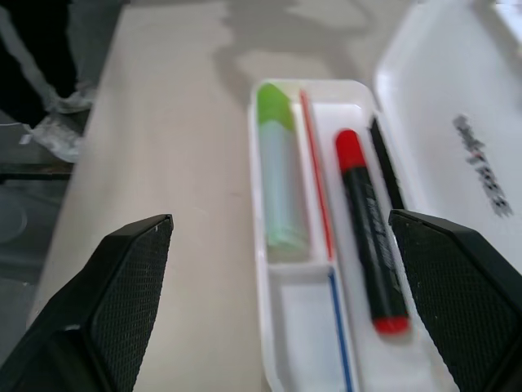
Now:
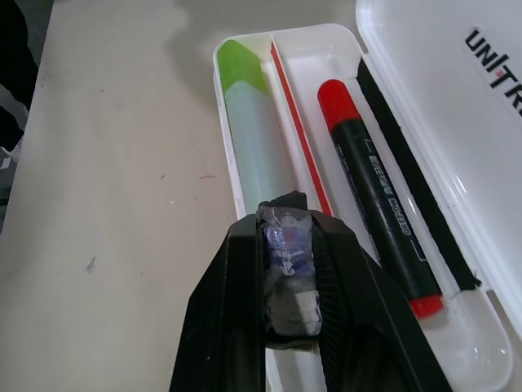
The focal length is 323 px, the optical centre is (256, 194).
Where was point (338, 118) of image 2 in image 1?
[348, 162]
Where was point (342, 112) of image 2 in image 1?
[352, 158]
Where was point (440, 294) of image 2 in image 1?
[407, 317]
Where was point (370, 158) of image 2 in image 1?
[368, 200]
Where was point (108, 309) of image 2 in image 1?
hidden
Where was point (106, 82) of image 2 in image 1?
[158, 98]
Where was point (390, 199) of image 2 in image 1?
[378, 236]
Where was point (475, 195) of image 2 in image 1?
hidden
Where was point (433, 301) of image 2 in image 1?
[400, 321]
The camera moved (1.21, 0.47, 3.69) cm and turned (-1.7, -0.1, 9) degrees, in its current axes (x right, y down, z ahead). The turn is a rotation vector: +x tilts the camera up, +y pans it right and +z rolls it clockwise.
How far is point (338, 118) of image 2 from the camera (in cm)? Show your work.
Same point in image 1: (348, 162)
Lens distortion: small
With the camera's turn undone = (348, 162) rotated by (1.7, 0.1, -9) degrees = (342, 138)
Shift in y = 138 − 118 = 20 px
Pixels from centre = 138 − 194 = -56 px
Depth = (focal length × move down − pixels from centre × move ahead) ÷ shift = (323 × 0.47 − (-56) × 3.69) ÷ 20 = (151.81 − (-206.64)) ÷ 20 = 358.45 ÷ 20 = 17.9 cm
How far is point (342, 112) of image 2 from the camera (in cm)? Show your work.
Same point in image 1: (352, 158)
Lens distortion: small
With the camera's turn undone = (352, 158) rotated by (1.7, 0.1, -9) degrees = (345, 134)
Shift in y = 134 − 112 = 22 px
Pixels from centre = 134 − 194 = -60 px
Depth = (focal length × move down − pixels from centre × move ahead) ÷ shift = (323 × 0.47 − (-60) × 3.69) ÷ 22 = (151.81 − (-221.4)) ÷ 22 = 373.21 ÷ 22 = 17.0 cm
